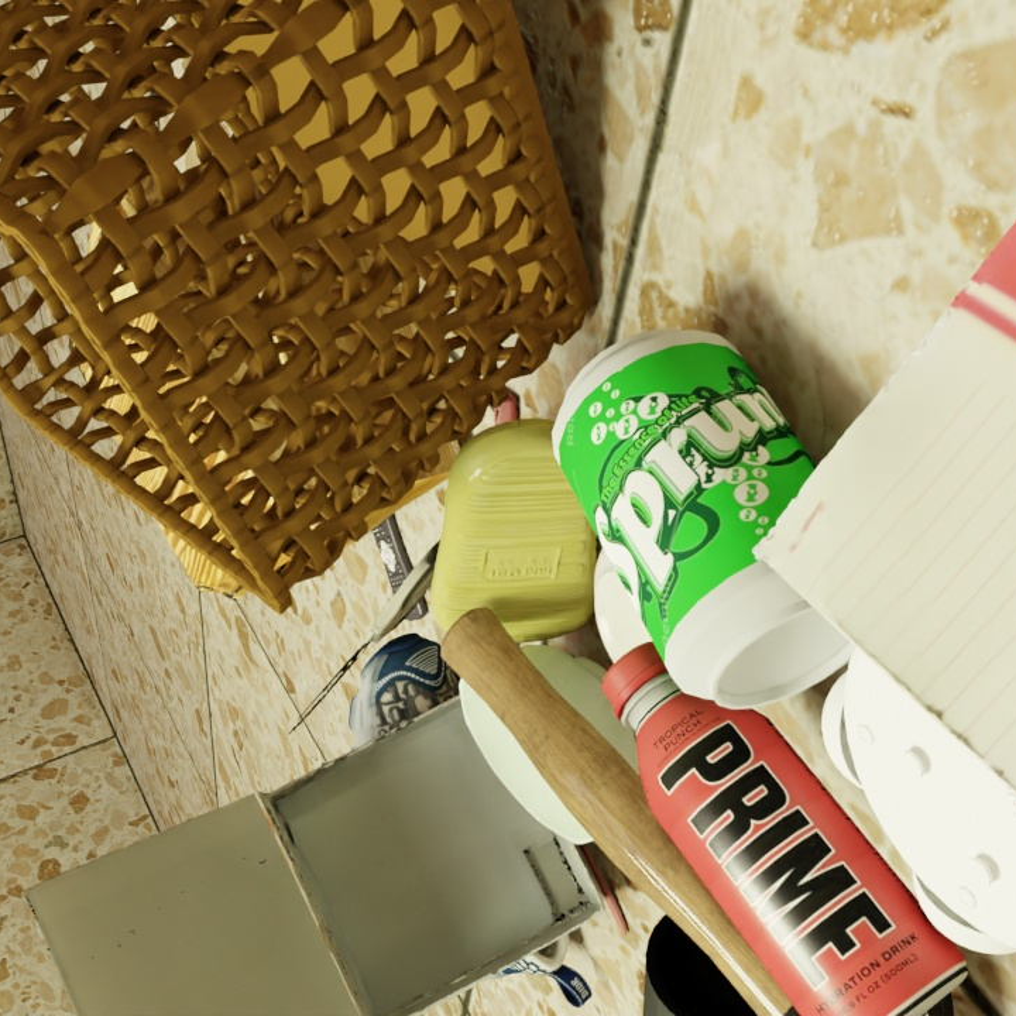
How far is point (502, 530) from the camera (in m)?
0.646
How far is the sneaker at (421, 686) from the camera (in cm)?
88.9
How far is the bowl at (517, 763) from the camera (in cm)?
72.7
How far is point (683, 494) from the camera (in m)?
0.466
